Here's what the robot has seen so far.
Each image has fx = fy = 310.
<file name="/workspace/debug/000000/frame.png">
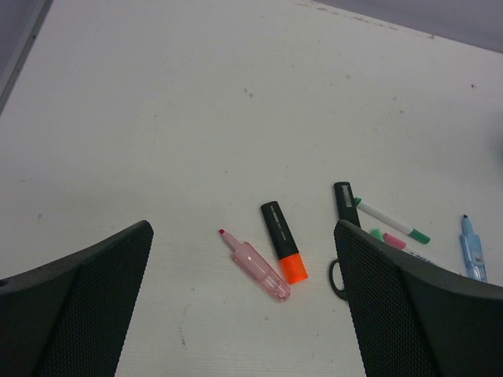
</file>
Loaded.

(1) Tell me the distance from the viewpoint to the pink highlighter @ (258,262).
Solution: The camera is 36.4 cm from the pink highlighter @ (258,262).
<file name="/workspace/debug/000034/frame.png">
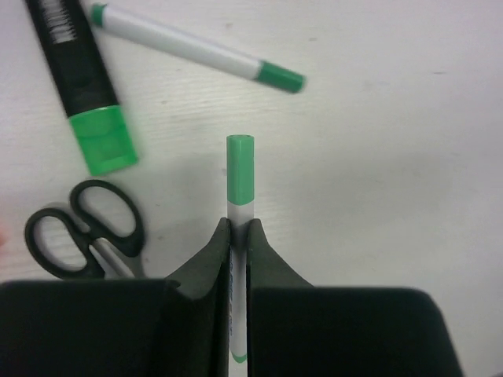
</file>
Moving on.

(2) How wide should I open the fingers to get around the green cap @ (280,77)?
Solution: 1.2 cm or so.
